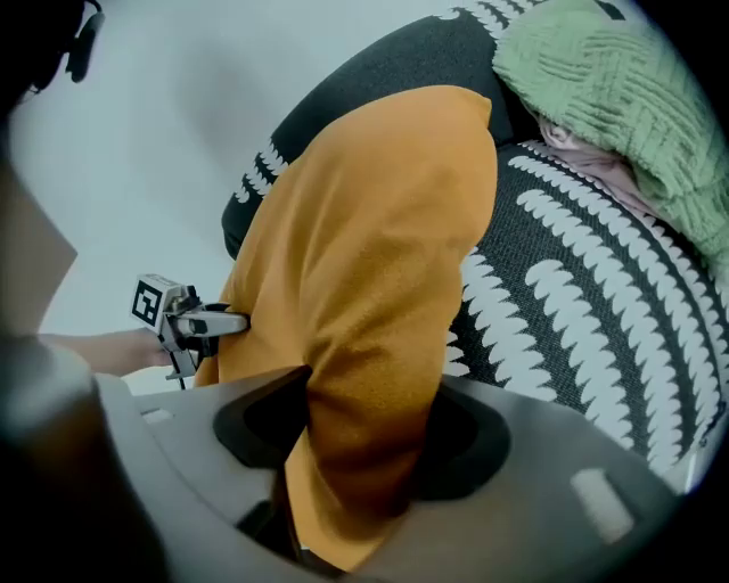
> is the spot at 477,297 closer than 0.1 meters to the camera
Nope.
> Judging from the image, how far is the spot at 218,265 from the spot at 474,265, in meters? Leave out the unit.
0.939
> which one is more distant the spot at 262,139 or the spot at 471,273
spot at 262,139
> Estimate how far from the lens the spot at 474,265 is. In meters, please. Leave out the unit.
0.188
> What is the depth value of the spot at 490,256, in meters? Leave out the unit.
0.181
